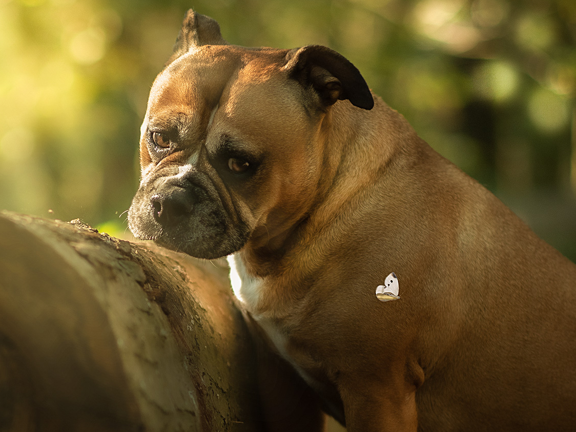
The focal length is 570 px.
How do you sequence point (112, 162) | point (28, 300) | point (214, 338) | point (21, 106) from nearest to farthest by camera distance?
point (28, 300), point (214, 338), point (21, 106), point (112, 162)

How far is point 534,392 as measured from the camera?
7.74 feet

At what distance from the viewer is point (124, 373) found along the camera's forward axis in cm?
135

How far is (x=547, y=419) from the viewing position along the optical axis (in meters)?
2.38

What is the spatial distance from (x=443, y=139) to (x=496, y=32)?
1.80 m

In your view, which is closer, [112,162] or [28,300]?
[28,300]

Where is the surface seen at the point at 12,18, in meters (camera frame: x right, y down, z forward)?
(-2.90, -2.08, 5.93)

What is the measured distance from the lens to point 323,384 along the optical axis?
7.72 feet

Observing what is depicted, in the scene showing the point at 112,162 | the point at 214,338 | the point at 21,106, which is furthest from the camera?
the point at 112,162

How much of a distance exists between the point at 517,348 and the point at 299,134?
1.27 metres

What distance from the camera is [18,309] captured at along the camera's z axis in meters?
1.33

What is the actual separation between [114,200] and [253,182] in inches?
175

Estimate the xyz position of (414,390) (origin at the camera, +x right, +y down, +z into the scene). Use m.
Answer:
(0.51, 0.71, 2.30)

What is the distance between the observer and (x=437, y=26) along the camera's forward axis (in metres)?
7.96

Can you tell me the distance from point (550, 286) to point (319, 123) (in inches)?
47.7

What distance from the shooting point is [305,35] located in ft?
24.8

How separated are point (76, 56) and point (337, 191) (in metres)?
4.91

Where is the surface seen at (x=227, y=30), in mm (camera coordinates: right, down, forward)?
(-736, -2264, 6931)

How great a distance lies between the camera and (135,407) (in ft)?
4.43

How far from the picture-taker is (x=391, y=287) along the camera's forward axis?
2180 millimetres

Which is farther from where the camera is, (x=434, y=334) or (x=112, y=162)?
(x=112, y=162)

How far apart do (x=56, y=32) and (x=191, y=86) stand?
15.6ft

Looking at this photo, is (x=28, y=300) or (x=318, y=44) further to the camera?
(x=318, y=44)
